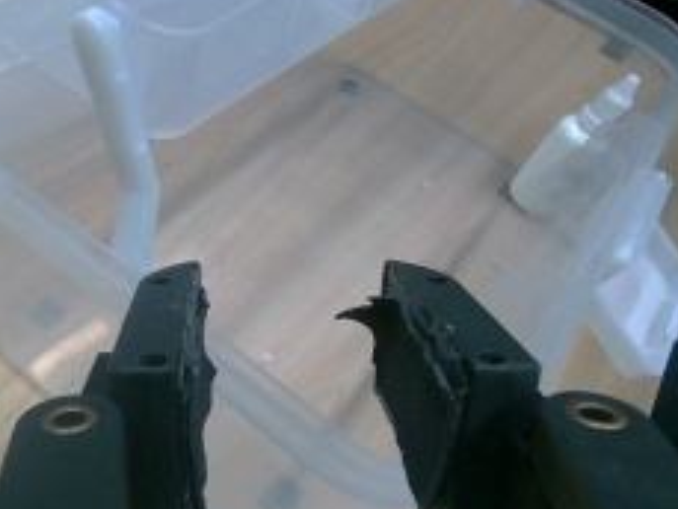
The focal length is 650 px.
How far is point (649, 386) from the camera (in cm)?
31.9
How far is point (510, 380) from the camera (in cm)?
8.1
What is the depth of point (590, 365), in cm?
31.7
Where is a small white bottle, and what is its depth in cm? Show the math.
Pixel: (540, 187)
Opposite edges: (528, 208), (608, 88)
Size in pixels = sqrt((608 - 528)^2 + (208 - 88)^2) = 144 px
Actual size: about 7.3 cm
Depth = focal length * actual size / size in pixels = 650 * 7.3 / 144 = 33.0 cm
